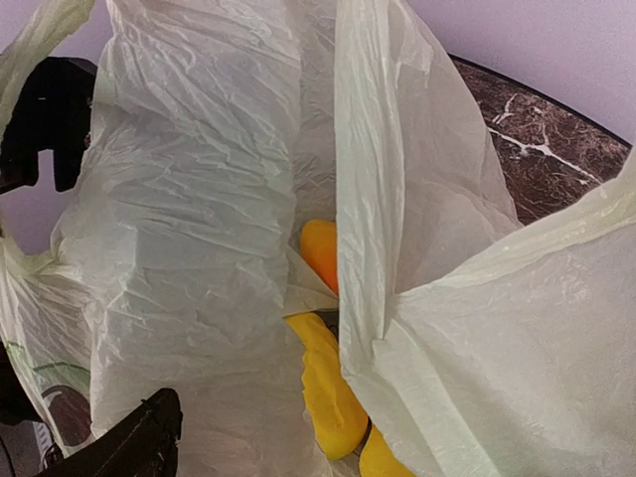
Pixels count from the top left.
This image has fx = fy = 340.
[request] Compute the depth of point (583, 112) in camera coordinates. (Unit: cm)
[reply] 32.2 cm.
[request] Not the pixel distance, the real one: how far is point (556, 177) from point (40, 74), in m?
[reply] 0.420 m.
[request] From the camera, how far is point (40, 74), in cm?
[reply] 10.9 cm.
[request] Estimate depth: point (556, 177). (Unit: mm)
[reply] 287 mm.
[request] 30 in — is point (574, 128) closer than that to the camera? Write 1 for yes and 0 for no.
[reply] 1
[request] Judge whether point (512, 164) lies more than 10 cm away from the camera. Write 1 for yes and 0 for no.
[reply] 1
